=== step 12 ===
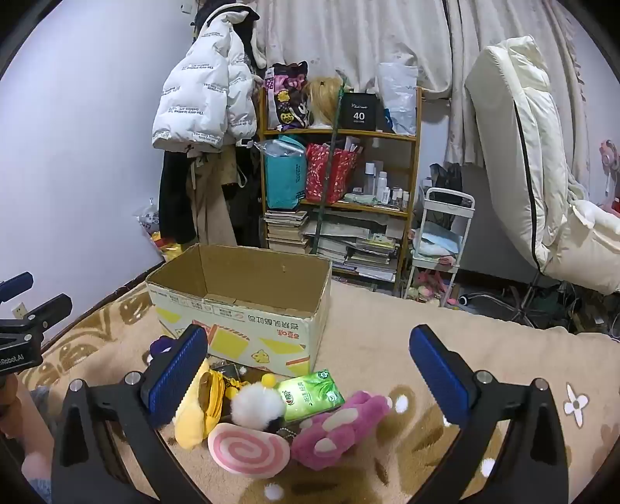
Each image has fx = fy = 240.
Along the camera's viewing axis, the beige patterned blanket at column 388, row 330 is 38 centimeters out.
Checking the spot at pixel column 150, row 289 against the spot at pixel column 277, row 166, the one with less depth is the spot at pixel column 150, row 289.
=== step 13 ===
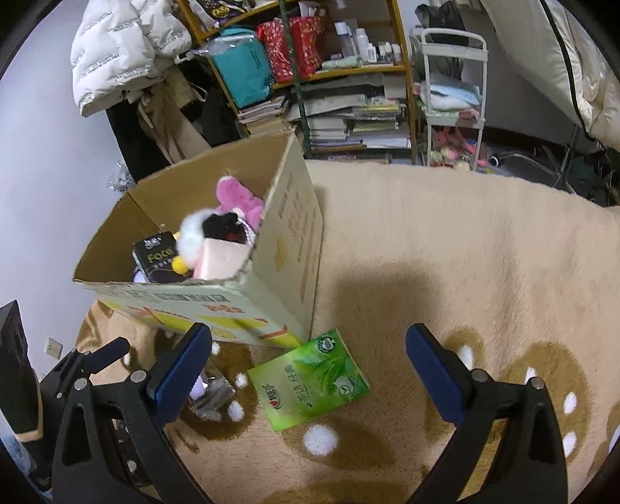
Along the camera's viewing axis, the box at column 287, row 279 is 15 centimeters out.
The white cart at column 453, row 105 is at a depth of 50 centimeters.
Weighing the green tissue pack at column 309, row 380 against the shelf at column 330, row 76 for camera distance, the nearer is the green tissue pack.
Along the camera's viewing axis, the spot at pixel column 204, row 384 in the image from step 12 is 22 centimeters out.
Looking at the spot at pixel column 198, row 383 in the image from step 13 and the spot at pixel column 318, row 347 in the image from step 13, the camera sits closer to the spot at pixel column 318, row 347 in the image from step 13.
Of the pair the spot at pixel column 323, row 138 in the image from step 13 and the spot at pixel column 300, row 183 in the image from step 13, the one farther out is the spot at pixel column 323, row 138 in the image from step 13.
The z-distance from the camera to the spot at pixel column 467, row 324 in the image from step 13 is 16 centimeters.
